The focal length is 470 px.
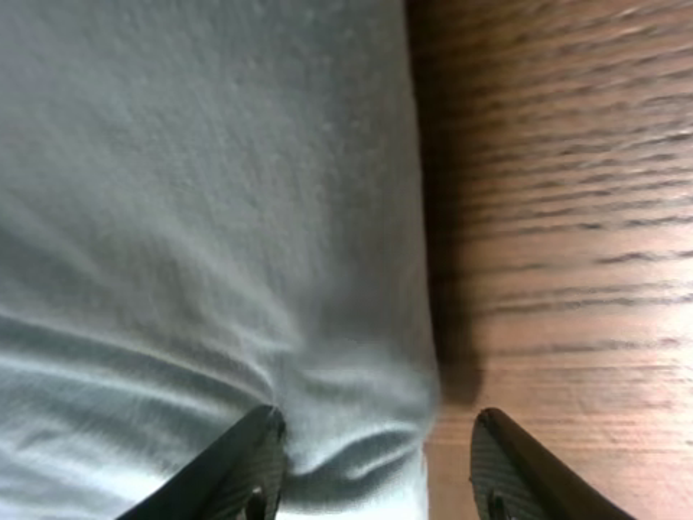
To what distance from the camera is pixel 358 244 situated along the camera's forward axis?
7.1cm

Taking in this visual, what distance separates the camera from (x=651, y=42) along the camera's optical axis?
5.7 cm

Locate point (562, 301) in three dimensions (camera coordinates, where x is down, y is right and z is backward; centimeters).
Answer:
(0.7, 3.8, -8.1)

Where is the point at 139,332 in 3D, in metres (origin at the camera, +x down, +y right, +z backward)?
(0.014, -0.041, -0.095)

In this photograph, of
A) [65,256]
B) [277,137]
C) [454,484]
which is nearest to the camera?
[277,137]

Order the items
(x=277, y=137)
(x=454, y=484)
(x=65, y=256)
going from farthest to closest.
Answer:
(x=454, y=484)
(x=65, y=256)
(x=277, y=137)

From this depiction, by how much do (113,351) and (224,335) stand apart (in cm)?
2.7

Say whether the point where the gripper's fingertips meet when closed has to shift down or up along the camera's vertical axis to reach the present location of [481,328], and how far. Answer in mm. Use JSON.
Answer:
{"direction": "up", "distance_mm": 21}

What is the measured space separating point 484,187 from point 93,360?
87mm

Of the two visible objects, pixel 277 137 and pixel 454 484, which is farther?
pixel 454 484

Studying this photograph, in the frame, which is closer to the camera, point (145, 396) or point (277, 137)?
point (277, 137)

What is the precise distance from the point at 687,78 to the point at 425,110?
0.114ft

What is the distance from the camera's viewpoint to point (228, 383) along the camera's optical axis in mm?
96

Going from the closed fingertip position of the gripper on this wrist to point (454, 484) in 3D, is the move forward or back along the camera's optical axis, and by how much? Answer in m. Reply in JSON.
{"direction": "forward", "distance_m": 0.025}

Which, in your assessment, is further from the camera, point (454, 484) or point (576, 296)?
point (454, 484)

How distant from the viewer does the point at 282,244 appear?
74mm

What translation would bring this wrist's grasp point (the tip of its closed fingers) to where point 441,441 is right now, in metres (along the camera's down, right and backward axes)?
(0.009, 0.017, -0.017)

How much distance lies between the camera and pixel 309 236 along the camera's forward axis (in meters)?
0.07

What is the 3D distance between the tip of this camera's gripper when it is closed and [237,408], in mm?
29

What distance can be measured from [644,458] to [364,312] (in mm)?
72

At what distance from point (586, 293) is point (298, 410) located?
0.06 meters

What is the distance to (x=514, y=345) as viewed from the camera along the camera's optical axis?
0.09 m

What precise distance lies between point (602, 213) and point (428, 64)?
35 millimetres

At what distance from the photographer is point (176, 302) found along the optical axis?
3.52 inches

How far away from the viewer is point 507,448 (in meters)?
0.07

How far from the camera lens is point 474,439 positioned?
0.305 ft

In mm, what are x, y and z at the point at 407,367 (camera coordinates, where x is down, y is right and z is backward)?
(19, 11, -83)
